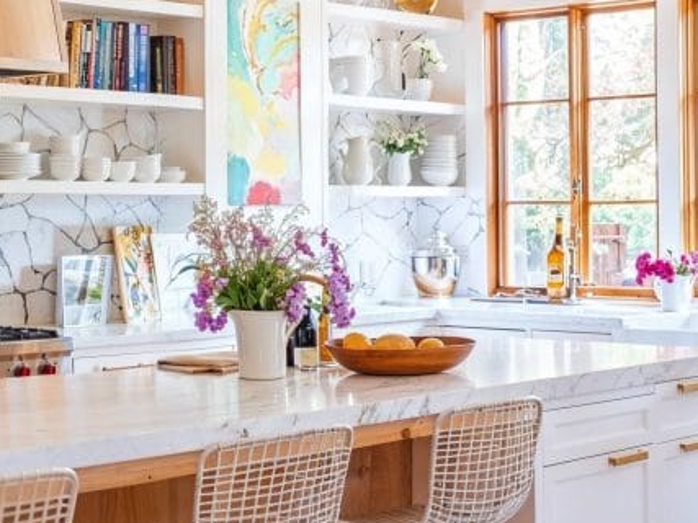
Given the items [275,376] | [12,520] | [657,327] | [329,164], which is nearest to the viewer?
[12,520]

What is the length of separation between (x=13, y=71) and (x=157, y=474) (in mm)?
2723

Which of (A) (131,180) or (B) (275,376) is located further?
(A) (131,180)

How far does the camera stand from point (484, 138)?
7.11m

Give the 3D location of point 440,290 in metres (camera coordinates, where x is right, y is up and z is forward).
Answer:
(0.42, -0.13, 7.09)

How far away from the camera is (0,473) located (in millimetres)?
2586

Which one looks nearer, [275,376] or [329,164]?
[275,376]

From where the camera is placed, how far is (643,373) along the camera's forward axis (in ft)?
12.8

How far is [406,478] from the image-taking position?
389 centimetres

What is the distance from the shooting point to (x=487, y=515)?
3.36 m

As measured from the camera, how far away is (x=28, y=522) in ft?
8.16

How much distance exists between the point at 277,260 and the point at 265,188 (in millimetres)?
2705

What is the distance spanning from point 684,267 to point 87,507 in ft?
11.7

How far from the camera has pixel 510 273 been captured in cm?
714

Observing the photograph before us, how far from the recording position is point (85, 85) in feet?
19.1

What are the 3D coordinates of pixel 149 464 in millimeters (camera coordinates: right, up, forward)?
(-362, -371, 2842)

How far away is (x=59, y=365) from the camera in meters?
5.22

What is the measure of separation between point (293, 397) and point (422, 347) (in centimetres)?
51

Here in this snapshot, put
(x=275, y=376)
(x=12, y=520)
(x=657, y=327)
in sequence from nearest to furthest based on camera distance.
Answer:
(x=12, y=520) → (x=275, y=376) → (x=657, y=327)

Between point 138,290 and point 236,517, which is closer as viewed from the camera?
point 236,517

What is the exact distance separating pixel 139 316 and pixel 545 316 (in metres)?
1.61

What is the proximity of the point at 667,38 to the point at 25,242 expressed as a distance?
2760mm

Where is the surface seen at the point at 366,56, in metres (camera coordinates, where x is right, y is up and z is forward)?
(0.08, 0.92, 6.87)
